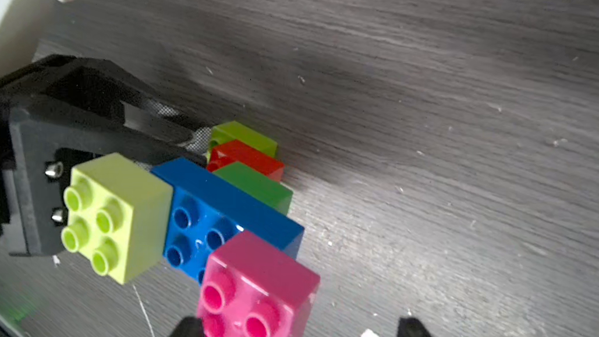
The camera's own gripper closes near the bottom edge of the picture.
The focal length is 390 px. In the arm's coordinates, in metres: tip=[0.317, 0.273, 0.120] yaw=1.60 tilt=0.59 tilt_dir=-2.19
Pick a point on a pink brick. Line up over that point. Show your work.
Pink brick: at (257, 288)
Going straight down, the gripper lands at: (415, 203)
Gap right in the image ~ -0.024 m
Gap up in the image ~ 0.000 m
Image right, in the arm's axes = (cos(yaw), sin(yaw)) = (cos(1.60), sin(1.60)) = (-0.029, 1.000)
Image up, in the arm's axes = (-sin(yaw), cos(yaw)) = (-1.000, -0.029)
Move = gap right * image right + gap up * image up = -0.024 * (-0.029, 1.000) + 0.000 * (-1.000, -0.029) = (0.001, -0.024) m
Target = tip + move = (0.317, 0.273) + (0.001, -0.024) = (0.318, 0.249) m
Length of the move = sqrt(0.001**2 + (-0.024)**2) = 0.024 m
Lined up already (within 0.02 m)? 0.024 >= 0.02, so no
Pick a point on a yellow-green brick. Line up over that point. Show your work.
Yellow-green brick: at (117, 201)
Going straight down, the gripper lands at: (415, 203)
Gap right in the image ~ -0.079 m
Gap up in the image ~ 0.017 m
Image right, in the arm's axes = (cos(yaw), sin(yaw)) = (cos(1.60), sin(1.60)) = (-0.029, 1.000)
Image up, in the arm's axes = (-sin(yaw), cos(yaw)) = (-1.000, -0.029)
Move = gap right * image right + gap up * image up = -0.079 * (-0.029, 1.000) + 0.017 * (-1.000, -0.029) = (-0.015, -0.079) m
Target = tip + move = (0.317, 0.273) + (-0.015, -0.079) = (0.302, 0.194) m
Length of the move = sqrt((-0.015)**2 + (-0.079)**2) = 0.080 m
Lined up already (within 0.02 m)? 0.080 >= 0.02, so no
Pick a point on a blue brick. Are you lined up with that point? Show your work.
Blue brick: at (214, 210)
Going straight down, the gripper lands at: (415, 203)
Gap right in the image ~ -0.055 m
Gap up in the image ~ 0.012 m
Image right, in the arm's axes = (cos(yaw), sin(yaw)) = (cos(1.60), sin(1.60)) = (-0.029, 1.000)
Image up, in the arm's axes = (-sin(yaw), cos(yaw)) = (-1.000, -0.029)
Move = gap right * image right + gap up * image up = -0.055 * (-0.029, 1.000) + 0.012 * (-1.000, -0.029) = (-0.010, -0.055) m
Target = tip + move = (0.317, 0.273) + (-0.010, -0.055) = (0.307, 0.218) m
Length of the move = sqrt((-0.010)**2 + (-0.055)**2) = 0.056 m
Lined up (within 0.02 m)? 0.056 >= 0.02, so no
